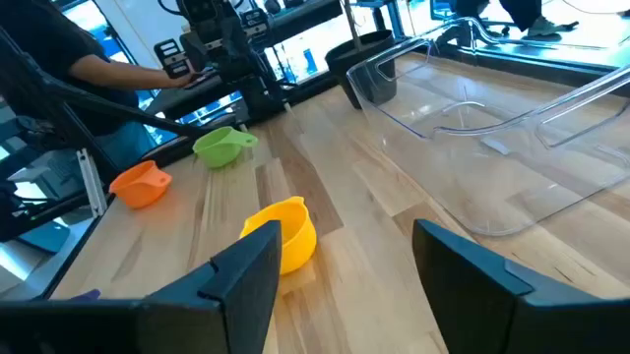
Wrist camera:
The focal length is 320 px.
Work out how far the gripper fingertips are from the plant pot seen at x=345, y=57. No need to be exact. 44 centimetres
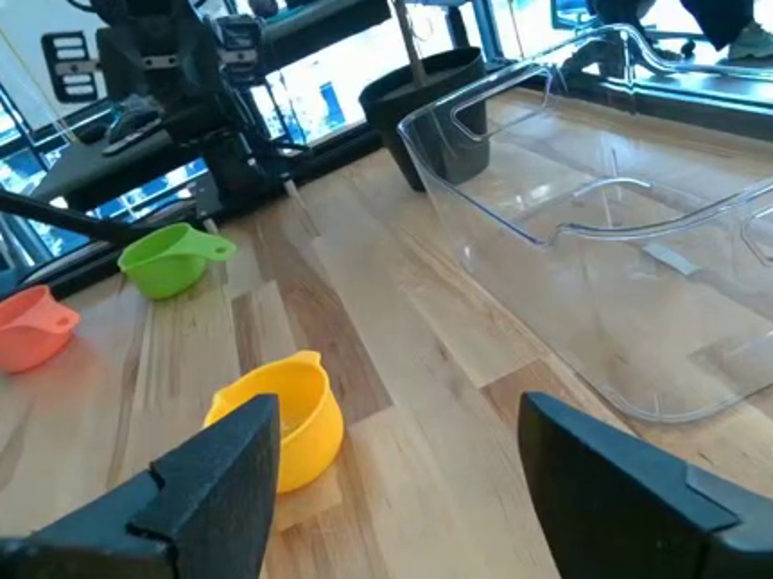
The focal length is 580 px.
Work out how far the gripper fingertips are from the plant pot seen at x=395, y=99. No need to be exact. 44 centimetres
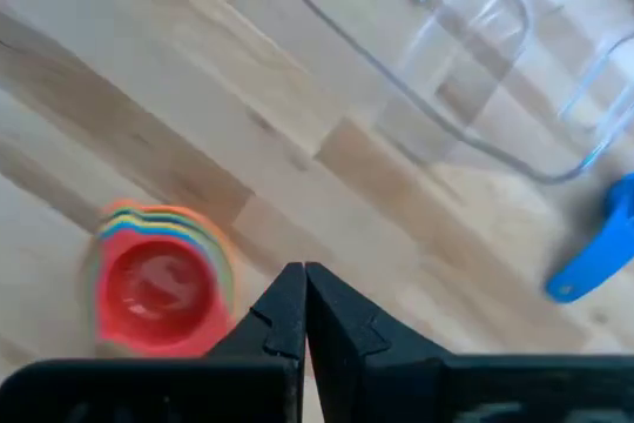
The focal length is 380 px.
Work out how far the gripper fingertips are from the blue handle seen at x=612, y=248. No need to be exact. 32 centimetres
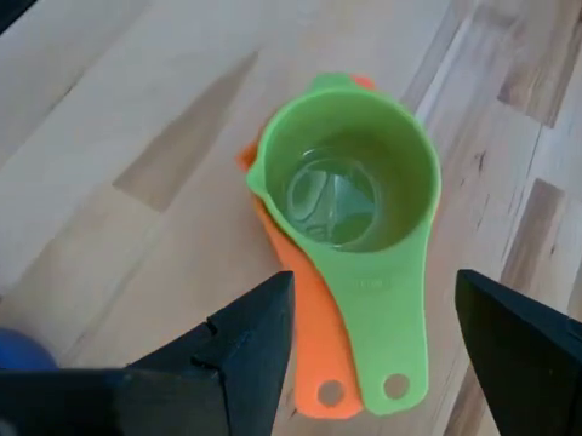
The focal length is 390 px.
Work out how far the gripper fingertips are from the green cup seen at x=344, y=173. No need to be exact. 12 centimetres
